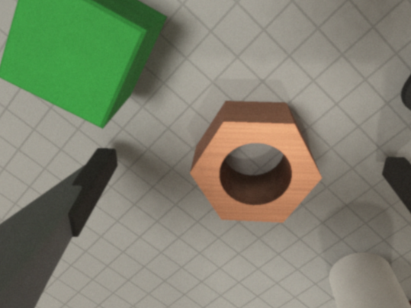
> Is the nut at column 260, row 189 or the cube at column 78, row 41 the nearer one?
That's the cube.
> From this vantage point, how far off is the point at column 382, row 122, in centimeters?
Somewhere near 12.9 centimeters.
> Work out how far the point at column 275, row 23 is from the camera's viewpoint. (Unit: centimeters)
11.6 centimeters or so.
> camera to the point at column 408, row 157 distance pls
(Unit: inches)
Close to 5.3 inches.
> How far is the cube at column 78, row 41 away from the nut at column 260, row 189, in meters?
~0.080 meters
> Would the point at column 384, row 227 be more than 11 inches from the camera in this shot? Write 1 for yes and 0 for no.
0
